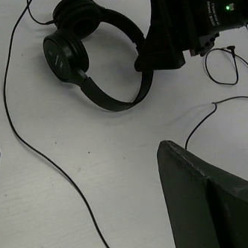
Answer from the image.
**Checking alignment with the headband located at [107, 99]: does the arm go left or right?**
My answer: right.

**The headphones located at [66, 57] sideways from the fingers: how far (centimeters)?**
Something like 2.2 centimeters to the left.

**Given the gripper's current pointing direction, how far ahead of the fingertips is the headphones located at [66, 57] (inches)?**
Approx. 8.1 inches.

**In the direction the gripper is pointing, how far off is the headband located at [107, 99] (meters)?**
0.179 meters ahead.

